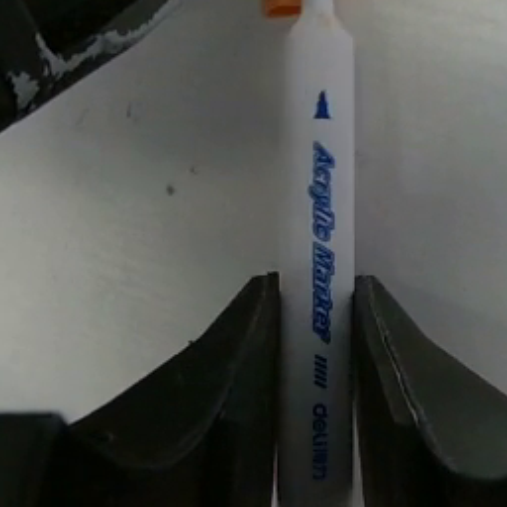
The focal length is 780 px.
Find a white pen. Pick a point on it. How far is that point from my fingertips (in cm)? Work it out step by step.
Where the fingertips would meet: pixel (313, 270), depth: about 14.9 cm
White pen: pixel (315, 268), depth: about 13.7 cm
Ahead = object depth - fingertip depth = 13.7 - 14.9 = -1.2 cm
Right of the fingertips: about 0.1 cm
Down from the fingertips: about -0.2 cm
Total distance = sqrt(ahead^2 + right^2 + down^2) = sqrt((-1.2)^2 + 0.1^2 + (-0.2)^2) = 1.2 cm
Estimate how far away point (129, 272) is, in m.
0.165
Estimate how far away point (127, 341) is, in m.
0.167
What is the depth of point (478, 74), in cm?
14.3
